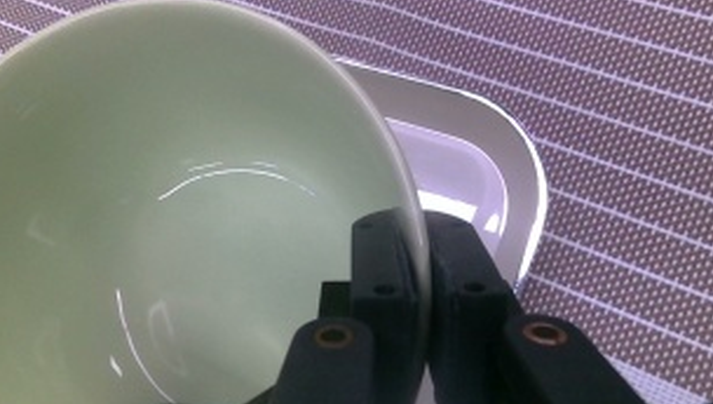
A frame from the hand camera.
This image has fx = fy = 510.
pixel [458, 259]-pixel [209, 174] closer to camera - pixel [458, 259]
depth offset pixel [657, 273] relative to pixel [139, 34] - 4.4 cm
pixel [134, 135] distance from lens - 12.8 cm
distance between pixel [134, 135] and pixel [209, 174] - 3.1 cm
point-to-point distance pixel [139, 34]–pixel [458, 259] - 7.0 cm
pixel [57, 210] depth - 12.7 cm
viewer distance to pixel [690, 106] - 14.5 cm
